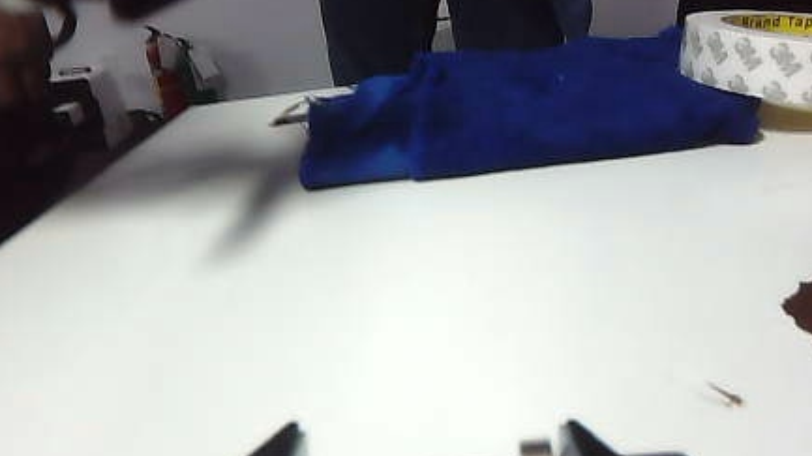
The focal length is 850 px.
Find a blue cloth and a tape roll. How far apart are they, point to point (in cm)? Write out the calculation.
Blue cloth: at (584, 100), depth ≈ 39.7 cm
Tape roll: at (775, 57), depth ≈ 36.1 cm
Difference in the image plane ≈ 7.4 cm
Depth difference = 39.7 − 36.1 = 3.6 cm
Distance = √(difference in the image plane² + depth difference²) = √(7.4² + 3.6²) = 8.2 cm
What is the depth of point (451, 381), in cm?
22.8
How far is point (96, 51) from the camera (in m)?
2.823
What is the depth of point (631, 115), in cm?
37.6
